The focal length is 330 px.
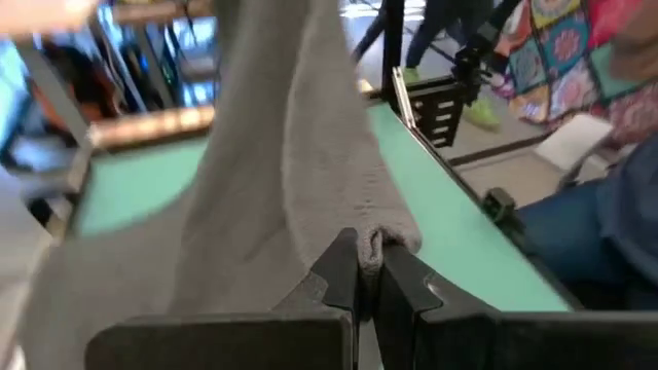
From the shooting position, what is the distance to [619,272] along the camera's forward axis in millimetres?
733

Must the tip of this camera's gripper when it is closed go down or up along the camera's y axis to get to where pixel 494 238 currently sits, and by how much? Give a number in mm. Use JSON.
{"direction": "down", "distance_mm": 73}

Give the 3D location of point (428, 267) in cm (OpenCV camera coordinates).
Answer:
(2.2, 1.9, 7.7)

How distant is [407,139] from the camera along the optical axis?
0.834 m

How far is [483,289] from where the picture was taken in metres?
0.527

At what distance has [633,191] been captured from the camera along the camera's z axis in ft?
2.225

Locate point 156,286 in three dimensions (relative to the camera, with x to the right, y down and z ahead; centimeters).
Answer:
(-26.0, 14.6, 49.0)

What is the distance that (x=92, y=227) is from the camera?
2.171 ft

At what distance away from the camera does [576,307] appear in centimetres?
49.3

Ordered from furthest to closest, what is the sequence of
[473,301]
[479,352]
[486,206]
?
1. [486,206]
2. [473,301]
3. [479,352]

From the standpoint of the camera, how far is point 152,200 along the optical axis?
0.711 m

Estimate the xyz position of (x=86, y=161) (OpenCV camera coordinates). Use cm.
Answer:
(-60.5, -6.4, 81.3)

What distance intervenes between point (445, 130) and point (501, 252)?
1.881 ft

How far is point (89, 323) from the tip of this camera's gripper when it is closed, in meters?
0.555

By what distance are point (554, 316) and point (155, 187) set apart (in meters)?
0.825

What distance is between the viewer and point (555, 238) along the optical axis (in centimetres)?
76.2

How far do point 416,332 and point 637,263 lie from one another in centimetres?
86.9

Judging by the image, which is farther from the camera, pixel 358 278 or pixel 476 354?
pixel 358 278

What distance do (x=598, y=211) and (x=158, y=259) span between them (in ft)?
3.004

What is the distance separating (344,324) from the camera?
0.035 metres

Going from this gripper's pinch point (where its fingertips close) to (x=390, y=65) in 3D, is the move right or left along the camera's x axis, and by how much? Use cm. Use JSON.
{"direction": "right", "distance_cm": 15.0}

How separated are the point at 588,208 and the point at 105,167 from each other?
1.161m

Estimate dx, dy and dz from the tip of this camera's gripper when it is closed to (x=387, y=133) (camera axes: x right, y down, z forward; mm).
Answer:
(132, -160, 747)

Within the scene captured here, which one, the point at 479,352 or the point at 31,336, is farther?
the point at 31,336

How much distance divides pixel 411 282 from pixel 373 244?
0.023m

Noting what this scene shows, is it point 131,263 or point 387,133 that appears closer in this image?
point 131,263

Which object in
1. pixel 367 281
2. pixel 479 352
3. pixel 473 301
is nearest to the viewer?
pixel 479 352
